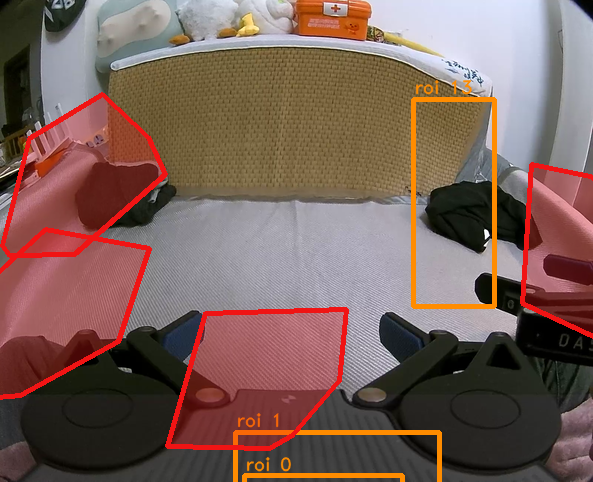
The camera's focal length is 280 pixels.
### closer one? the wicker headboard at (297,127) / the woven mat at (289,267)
the woven mat

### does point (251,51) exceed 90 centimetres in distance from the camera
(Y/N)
N

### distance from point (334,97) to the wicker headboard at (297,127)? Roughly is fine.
12 centimetres

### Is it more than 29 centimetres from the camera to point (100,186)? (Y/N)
Y

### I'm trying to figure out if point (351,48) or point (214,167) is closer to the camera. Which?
point (351,48)

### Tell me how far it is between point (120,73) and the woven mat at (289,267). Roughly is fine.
71 centimetres

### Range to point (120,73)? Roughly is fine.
53 centimetres

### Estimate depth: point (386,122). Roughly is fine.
62 centimetres

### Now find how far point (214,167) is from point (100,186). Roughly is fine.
30 centimetres

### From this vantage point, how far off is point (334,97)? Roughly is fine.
58 centimetres

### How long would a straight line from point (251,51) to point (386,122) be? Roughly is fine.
37 centimetres

